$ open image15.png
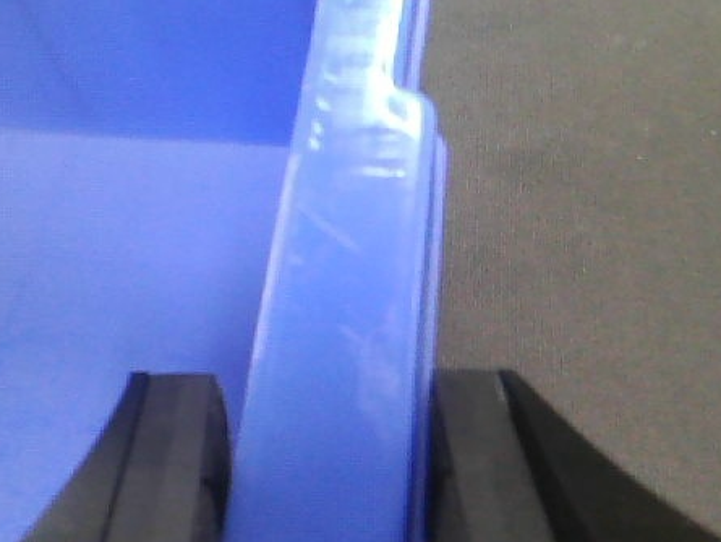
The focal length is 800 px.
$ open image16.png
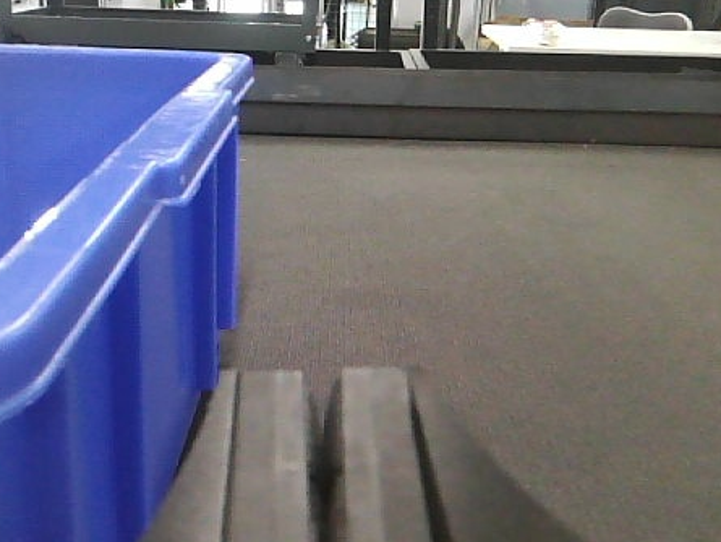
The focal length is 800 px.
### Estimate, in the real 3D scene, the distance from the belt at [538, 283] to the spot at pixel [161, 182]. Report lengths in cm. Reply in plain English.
Taking depth into account, the belt at [538, 283] and the spot at pixel [161, 182] are 41.1 cm apart.

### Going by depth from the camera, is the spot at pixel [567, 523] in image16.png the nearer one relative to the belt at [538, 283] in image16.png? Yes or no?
Yes.

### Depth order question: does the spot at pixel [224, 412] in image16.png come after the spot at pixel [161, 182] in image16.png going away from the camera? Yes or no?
No.

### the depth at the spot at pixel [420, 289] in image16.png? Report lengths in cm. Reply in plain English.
The depth of the spot at pixel [420, 289] in image16.png is 58.0 cm.

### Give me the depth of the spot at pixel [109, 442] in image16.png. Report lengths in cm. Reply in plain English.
From where the picture was taken, the spot at pixel [109, 442] in image16.png is about 23.9 cm away.

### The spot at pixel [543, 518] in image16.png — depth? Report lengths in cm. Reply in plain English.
The distance between the lens and the spot at pixel [543, 518] in image16.png is 8.5 cm.

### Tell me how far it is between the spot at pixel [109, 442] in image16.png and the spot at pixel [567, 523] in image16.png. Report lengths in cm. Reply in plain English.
Between the spot at pixel [109, 442] in image16.png and the spot at pixel [567, 523] in image16.png, the distance is 20.6 cm.

